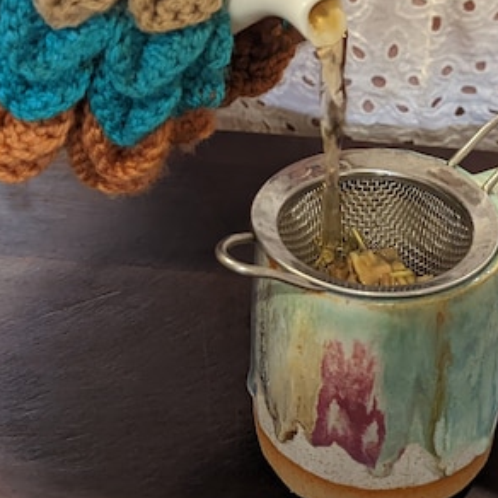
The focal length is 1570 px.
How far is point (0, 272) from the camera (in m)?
0.604
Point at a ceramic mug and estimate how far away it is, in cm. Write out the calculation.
Pixel: (391, 347)
Opposite edges: (306, 497), (480, 176)
Size in the image = √((480 − 306)² + (497 − 176)²) = 365 px
Real size ≈ 11.2 cm
Distance = focal length × real size / size in the image = 1570 × 11.2 / 365 = 48.2 cm
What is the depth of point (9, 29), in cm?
43.7
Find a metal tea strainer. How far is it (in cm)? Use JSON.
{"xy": [398, 208], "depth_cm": 52.1}
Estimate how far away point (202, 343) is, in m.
0.577
